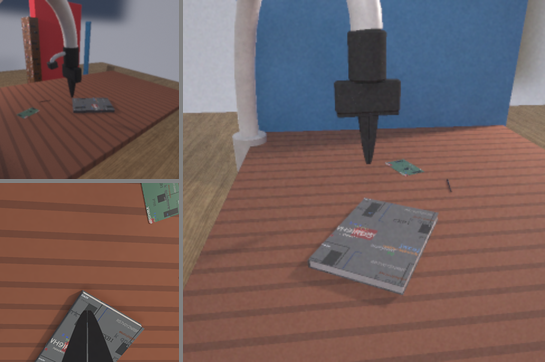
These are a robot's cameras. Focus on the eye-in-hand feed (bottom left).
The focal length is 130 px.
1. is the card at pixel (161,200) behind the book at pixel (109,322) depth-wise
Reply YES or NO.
NO
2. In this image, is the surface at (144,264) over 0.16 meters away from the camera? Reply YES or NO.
YES
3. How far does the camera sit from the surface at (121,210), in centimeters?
About 20.5 centimeters from the camera.
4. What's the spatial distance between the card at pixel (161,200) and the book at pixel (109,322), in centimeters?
Approximately 22.1 centimeters.
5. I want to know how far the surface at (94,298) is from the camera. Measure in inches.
I'd say 9.4 inches.
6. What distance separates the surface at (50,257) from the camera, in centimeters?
22.0 centimeters or so.
